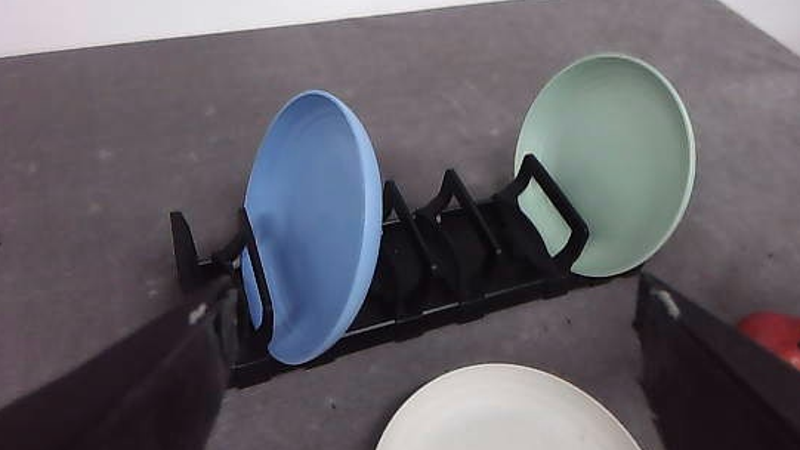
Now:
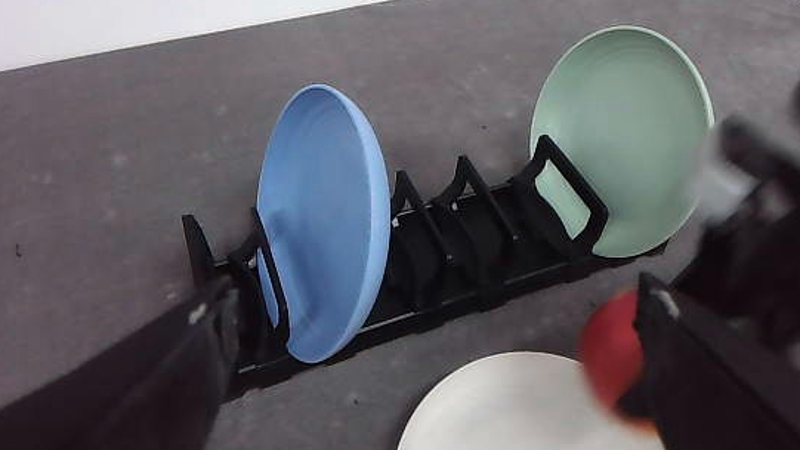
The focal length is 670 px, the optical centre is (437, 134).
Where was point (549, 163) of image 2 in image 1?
[533, 181]
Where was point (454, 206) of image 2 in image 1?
[438, 218]
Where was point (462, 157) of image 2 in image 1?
[449, 170]
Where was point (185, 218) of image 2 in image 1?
[174, 215]
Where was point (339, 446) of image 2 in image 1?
[315, 449]
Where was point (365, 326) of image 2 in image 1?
[348, 331]
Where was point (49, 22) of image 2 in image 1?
[41, 14]
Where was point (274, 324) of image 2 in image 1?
[256, 325]
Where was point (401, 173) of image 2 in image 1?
[389, 183]
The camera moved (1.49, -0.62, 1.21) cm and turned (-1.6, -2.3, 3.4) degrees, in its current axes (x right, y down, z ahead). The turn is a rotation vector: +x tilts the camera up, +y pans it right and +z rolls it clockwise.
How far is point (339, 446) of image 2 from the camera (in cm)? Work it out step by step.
Match in image 1: (315, 449)
Lens distortion: small
Without the rotation = (315, 449) rotated by (1.6, 2.3, -3.4) degrees = (362, 430)
Disparity in x = 362 - 339 = 23 px
Pixels from centre = 362 - 437 = -75 px
Depth = (focal length × move right - pixels from centre × move ahead) / disparity = (670 × 1.49 - (-75) × 1.21) / 23 = (998.3 - (-90.75)) / 23 = 1089.05 / 23 = 47.4 cm
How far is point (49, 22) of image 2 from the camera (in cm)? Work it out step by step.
Match in image 1: (41, 14)
Lens distortion: small
Without the rotation = (41, 14) rotated by (1.6, 2.3, -3.4) degrees = (68, 20)
Disparity in x = 68 - 49 = 19 px
Pixels from centre = 68 - 437 = -369 px
Depth = (focal length × move right - pixels from centre × move ahead) / disparity = (670 × 1.49 - (-369) × 1.21) / 19 = (998.3 - (-446.49)) / 19 = 1444.79 / 19 = 76.0 cm
